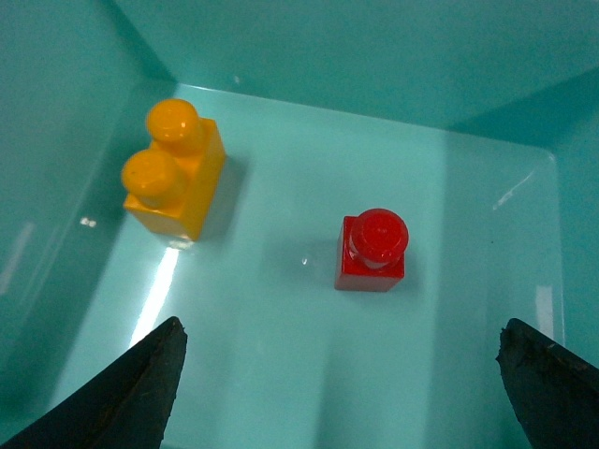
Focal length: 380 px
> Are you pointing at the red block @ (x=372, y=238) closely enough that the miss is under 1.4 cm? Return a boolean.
false
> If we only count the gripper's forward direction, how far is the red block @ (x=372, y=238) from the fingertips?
8.1 cm
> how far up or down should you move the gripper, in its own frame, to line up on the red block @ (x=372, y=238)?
down: 2.3 cm
